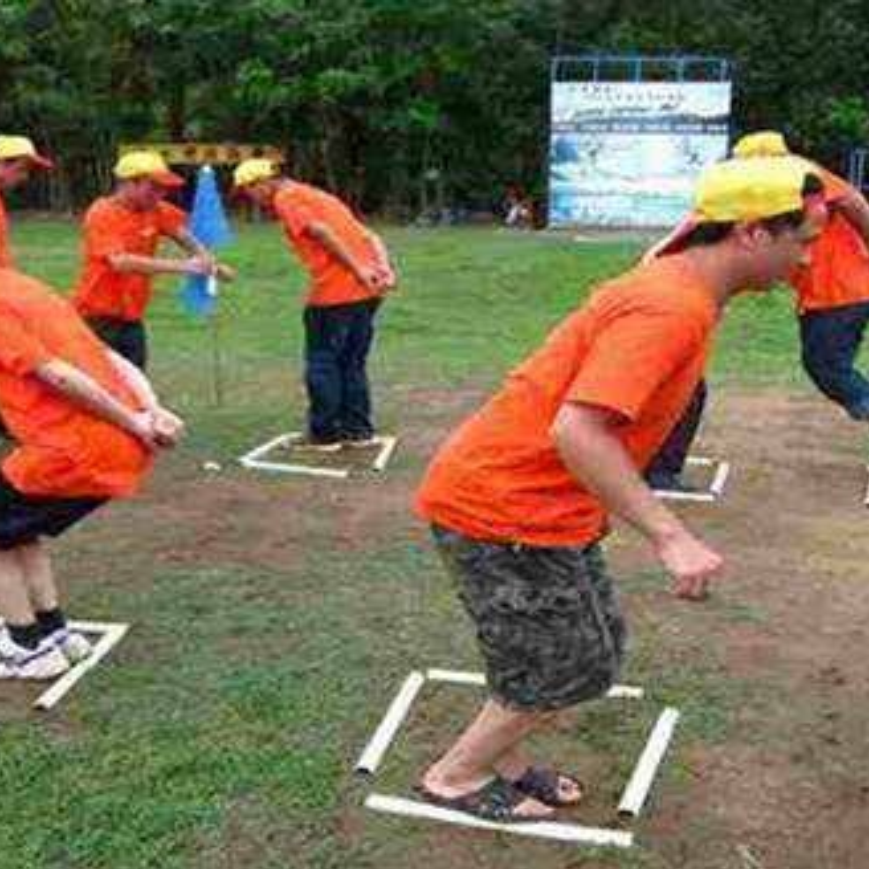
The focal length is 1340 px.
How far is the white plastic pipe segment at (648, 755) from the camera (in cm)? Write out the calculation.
Edges: (676, 707), (625, 815)
Real size ≈ 37.4 cm
Size in pixels = sqrt((676 - 625)^2 + (815 - 707)^2) = 119 px
Depth = focal length * real size / size in pixels = 1340 * 37.4 / 119 = 421.1 cm
